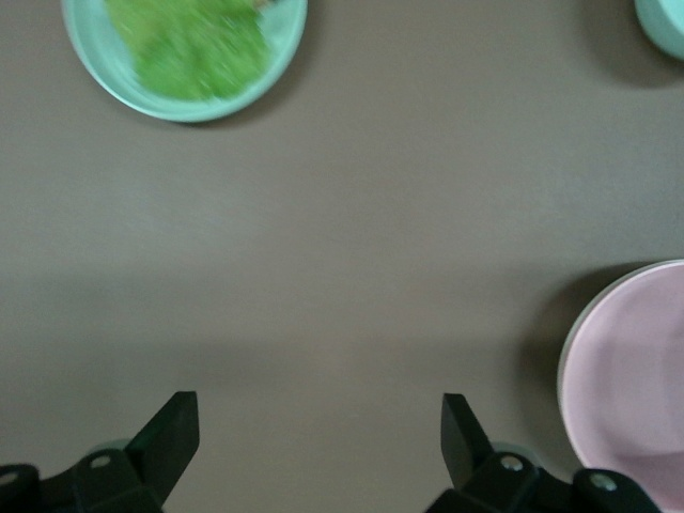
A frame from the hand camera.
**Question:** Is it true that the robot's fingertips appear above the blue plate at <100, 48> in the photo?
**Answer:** No.

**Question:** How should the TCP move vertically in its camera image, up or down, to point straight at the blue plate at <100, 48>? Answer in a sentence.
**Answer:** Pointing the TCP at the blue plate at <100, 48> means moving it in the image up.

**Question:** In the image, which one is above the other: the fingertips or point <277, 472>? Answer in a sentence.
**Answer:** In the image, the fingertips are above point <277, 472>.

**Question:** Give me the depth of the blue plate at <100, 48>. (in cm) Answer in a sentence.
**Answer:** The photo places the blue plate at <100, 48> at a depth of 34.4 centimeters.

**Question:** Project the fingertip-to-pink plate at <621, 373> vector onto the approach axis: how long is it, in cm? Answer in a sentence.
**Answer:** Projected onto the approach axis, the distance from the fingertips to the pink plate at <621, 373> comes to 16.1 centimeters.

